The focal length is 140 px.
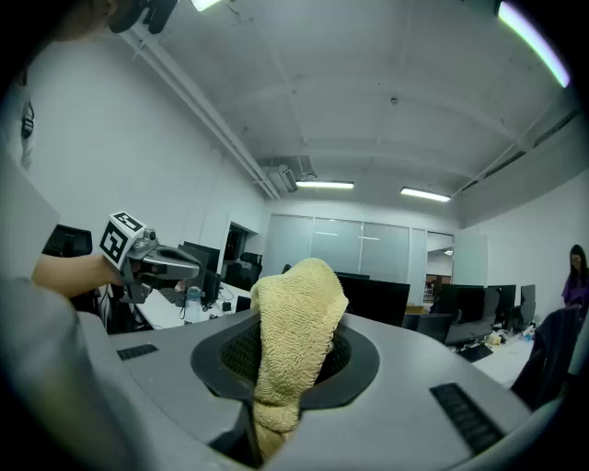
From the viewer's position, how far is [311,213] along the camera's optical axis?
11.319 feet

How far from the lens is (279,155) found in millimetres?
2852

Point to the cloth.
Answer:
(293, 339)

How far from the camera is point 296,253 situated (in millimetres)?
3370

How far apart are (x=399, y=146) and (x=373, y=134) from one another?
24.66 inches

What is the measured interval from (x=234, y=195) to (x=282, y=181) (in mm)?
1243

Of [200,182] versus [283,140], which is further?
[283,140]

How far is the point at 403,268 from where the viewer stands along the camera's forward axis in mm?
2672

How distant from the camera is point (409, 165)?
2.427 m

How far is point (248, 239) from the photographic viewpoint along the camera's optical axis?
374.8 centimetres

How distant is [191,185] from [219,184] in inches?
22.17

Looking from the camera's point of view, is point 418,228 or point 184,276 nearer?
point 184,276

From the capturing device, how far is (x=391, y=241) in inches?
112.43

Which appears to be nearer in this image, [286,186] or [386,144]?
[386,144]

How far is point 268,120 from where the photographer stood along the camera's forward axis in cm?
210.9

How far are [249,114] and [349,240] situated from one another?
331.0 centimetres

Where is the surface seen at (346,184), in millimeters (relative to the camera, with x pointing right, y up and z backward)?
(1039, 1013, -2538)

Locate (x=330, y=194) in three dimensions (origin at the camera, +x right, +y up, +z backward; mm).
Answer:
(955, 1063, -3414)
